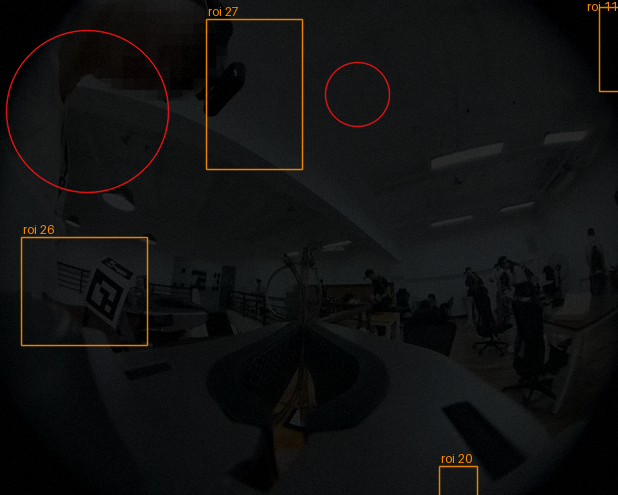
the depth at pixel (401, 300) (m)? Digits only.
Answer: 4.63
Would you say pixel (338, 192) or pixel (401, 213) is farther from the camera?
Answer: pixel (401, 213)
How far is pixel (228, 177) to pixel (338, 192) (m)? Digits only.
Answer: 2.74
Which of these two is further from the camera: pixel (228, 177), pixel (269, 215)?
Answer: pixel (269, 215)
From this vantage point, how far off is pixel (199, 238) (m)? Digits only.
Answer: 5.25
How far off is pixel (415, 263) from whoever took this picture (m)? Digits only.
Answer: 4.65
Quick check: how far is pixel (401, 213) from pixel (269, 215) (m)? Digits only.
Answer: 4.44
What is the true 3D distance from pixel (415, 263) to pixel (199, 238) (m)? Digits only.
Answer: 8.53
